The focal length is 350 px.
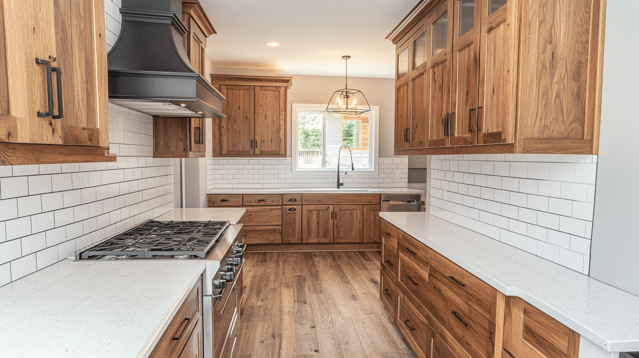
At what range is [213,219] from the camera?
2.84 m

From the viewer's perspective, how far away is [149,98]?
6.05 feet

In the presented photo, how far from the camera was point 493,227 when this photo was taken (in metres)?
2.24

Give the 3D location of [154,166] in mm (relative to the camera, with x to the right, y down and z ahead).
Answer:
(-1372, -108, 2906)

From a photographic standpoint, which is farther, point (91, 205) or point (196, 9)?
point (196, 9)

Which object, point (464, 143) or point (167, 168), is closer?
point (464, 143)

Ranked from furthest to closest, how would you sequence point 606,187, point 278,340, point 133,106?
1. point 278,340
2. point 133,106
3. point 606,187

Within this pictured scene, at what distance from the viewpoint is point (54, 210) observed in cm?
162

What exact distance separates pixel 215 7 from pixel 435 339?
3.09 meters

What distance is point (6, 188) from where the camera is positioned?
135cm

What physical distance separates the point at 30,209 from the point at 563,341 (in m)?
2.11

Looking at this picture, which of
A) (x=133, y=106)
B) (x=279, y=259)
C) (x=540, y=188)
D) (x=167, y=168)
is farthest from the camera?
(x=279, y=259)

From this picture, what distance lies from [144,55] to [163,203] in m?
1.49

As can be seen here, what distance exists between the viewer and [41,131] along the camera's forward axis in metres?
0.90

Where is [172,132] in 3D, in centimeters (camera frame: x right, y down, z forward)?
(-121, -38, 288)

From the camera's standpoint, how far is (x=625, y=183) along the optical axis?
1388 mm

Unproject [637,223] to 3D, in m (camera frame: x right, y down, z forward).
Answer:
(1.21, 0.17, 1.34)

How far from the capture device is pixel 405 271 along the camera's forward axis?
2.54 meters

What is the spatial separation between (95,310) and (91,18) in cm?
96

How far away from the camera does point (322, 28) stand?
3557 millimetres

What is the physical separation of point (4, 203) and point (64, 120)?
64cm

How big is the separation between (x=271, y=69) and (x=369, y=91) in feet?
5.30

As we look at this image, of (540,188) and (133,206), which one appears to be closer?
(540,188)
